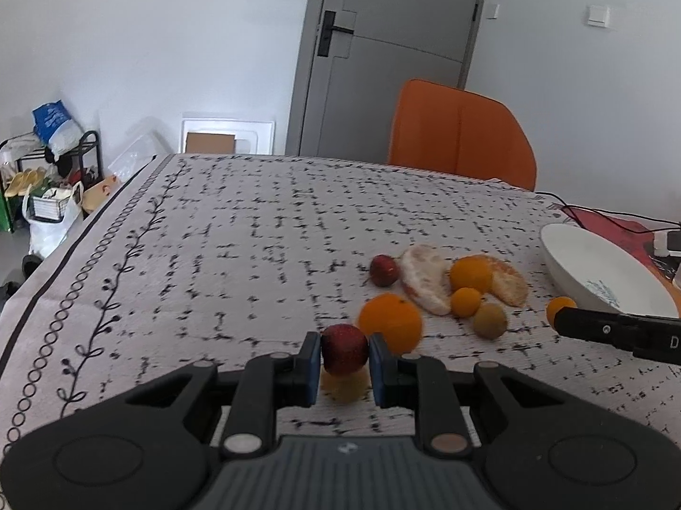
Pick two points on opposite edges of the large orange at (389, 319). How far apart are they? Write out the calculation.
Real span ≈ 4.1 cm
Endpoints: (366, 303), (419, 340)
Span in pixels = √((419 − 366)² + (340 − 303)²) = 65 px
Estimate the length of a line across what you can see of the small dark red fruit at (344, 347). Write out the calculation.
Real span ≈ 2.2 cm
Endpoints: (340, 324), (349, 374)
Span in pixels = √((349 − 340)² + (374 − 324)²) = 51 px
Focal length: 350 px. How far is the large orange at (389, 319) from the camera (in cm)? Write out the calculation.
Distance from the camera = focal length × real span / span in pixels = 350 × 4.1 / 65 = 22.1 cm
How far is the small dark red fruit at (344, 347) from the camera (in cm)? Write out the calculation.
Distance from the camera = focal length × real span / span in pixels = 350 × 2.2 / 51 = 15.1 cm
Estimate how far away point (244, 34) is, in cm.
134.9
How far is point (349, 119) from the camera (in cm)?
168.1
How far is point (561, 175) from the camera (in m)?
1.092
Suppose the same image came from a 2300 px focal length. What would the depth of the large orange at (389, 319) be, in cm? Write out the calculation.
Distance from the camera = focal length × real span / span in pixels = 2300 × 4.1 / 65 = 145.1 cm
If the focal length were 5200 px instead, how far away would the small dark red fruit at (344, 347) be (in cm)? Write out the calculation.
Distance from the camera = focal length × real span / span in pixels = 5200 × 2.2 / 51 = 224.3 cm
